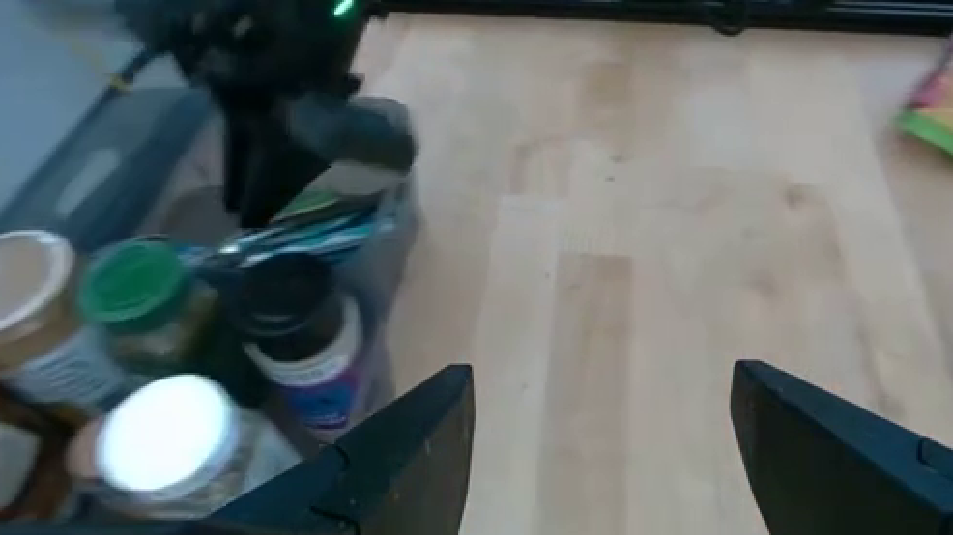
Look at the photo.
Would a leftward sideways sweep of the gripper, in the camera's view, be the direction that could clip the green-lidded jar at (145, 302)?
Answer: yes
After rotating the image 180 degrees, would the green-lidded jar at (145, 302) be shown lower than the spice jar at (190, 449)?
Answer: yes
